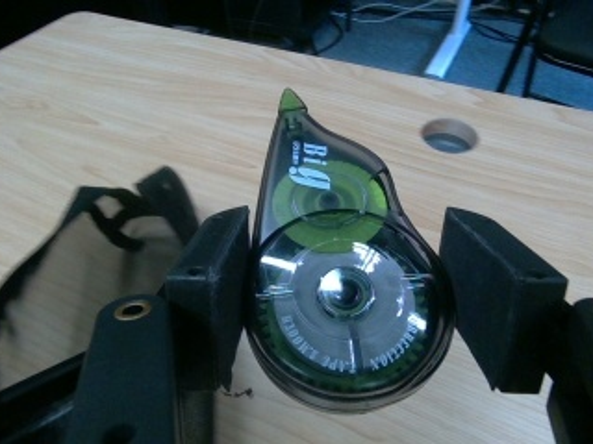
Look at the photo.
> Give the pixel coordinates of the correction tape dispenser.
(343, 296)
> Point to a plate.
Not in frame.
